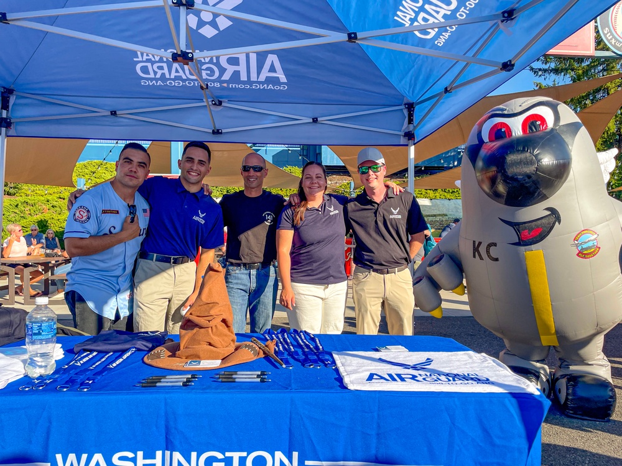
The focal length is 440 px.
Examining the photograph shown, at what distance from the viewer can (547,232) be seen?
2580mm

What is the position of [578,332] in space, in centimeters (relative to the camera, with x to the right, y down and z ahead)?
(166, 62, 273)

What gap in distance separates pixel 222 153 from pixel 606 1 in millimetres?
8471

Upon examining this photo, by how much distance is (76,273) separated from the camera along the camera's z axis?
2.54m

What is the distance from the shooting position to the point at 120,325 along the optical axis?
2697 millimetres

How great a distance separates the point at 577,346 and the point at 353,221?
66.4 inches

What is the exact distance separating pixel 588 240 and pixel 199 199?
2431 millimetres

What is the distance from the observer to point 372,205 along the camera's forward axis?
123 inches

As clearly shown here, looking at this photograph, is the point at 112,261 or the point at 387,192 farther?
the point at 387,192

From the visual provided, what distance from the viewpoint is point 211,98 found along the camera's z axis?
4.29 m

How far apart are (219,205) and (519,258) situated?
2.03 meters

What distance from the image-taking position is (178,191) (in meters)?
2.92

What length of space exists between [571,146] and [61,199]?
14652 millimetres

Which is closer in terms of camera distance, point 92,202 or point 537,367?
point 92,202

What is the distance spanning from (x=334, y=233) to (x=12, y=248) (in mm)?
7670

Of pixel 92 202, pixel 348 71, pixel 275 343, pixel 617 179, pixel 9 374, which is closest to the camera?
pixel 9 374

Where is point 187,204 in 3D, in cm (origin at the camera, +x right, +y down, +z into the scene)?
(-82, -19, 290)

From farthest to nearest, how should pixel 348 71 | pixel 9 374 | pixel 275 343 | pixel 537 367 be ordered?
pixel 348 71
pixel 537 367
pixel 275 343
pixel 9 374

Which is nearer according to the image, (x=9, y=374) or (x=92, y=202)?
(x=9, y=374)

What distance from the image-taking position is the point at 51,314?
71.2 inches

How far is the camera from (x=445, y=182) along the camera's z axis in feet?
37.4

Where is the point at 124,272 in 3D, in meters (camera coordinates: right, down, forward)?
(-1.11, 0.24, 2.62)

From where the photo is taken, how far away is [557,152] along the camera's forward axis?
8.31 feet
